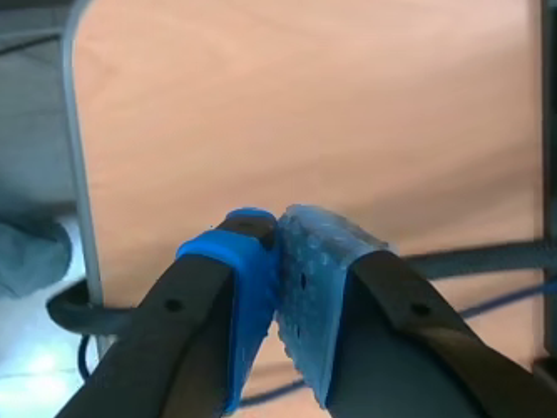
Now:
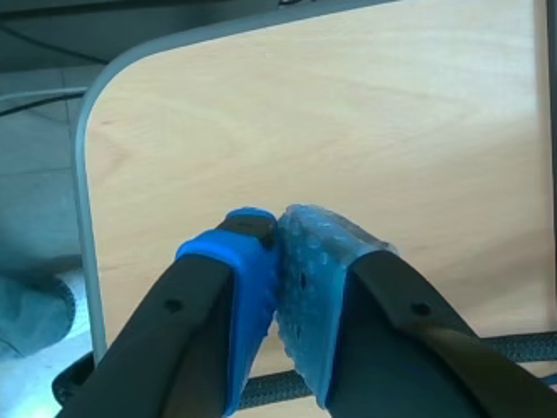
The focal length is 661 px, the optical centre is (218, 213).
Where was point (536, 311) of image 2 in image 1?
[522, 223]
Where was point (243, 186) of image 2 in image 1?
[231, 101]
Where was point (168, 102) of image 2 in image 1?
[155, 16]
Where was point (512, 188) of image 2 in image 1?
[501, 99]
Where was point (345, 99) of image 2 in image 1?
[334, 10]
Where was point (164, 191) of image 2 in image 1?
[153, 106]
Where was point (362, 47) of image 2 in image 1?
out of view
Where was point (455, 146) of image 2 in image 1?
[445, 57]
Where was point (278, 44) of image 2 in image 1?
out of view
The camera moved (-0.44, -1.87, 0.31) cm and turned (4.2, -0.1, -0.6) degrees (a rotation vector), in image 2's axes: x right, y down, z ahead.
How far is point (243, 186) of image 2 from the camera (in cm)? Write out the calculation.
Match in image 1: (231, 101)
Lens distortion: small
Without the rotation = (231, 101) rotated by (-4.2, 0.1, 0.6) degrees = (233, 150)
Parallax in y = 150 - 186 = -36 px
Pixels from centre = 150 - 213 = -63 px
Depth = (focal length * move down - pixels from centre * move ahead) / parallax = (661 * (-1.87) - (-63) * 0.31) / (-36) = (-1236.07 - (-19.53)) / (-36) = -1216.54 / (-36) = 33.8 cm
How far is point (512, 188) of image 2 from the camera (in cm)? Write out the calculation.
Match in image 1: (501, 99)
Lens distortion: small
Without the rotation = (501, 99) rotated by (-4.2, 0.1, 0.6) degrees = (501, 151)
Parallax in y = 151 - 188 = -37 px
Pixels from centre = 151 - 213 = -62 px
Depth = (focal length * move down - pixels from centre * move ahead) / parallax = (661 * (-1.87) - (-62) * 0.31) / (-37) = (-1236.07 - (-19.22)) / (-37) = -1216.85 / (-37) = 32.9 cm
